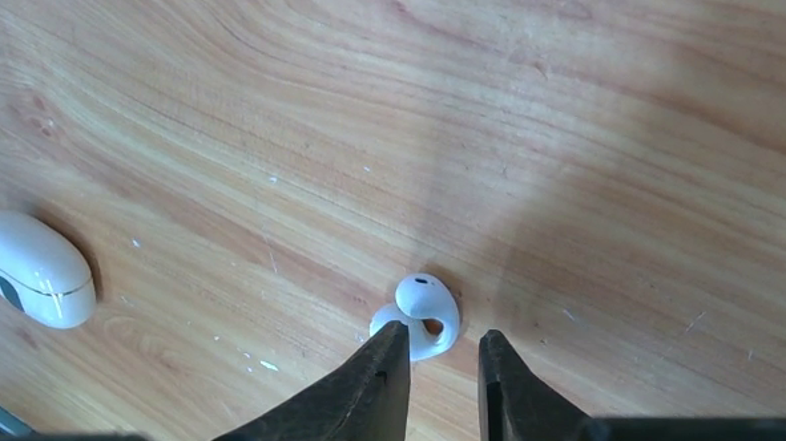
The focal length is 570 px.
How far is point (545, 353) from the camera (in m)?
0.155
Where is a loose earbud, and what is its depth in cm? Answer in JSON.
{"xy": [420, 314], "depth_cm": 15.7}
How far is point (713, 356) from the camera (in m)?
0.132
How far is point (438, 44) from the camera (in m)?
0.126
